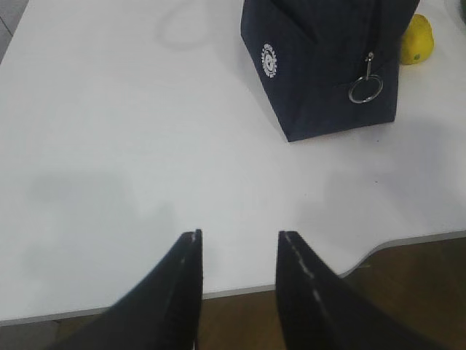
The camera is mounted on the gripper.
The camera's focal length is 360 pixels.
**Question:** which way in the cam pic up or down so the jaws face the bag located at (328, 57)
**Answer:** Up

**Question:** what's the forward distance to the bag located at (328, 57) from the fingertips along the tool axis
**Answer:** 21 cm

**Question:** how far left-right is the bag located at (328, 57) relative to the hand
**Answer:** Right: 7 cm

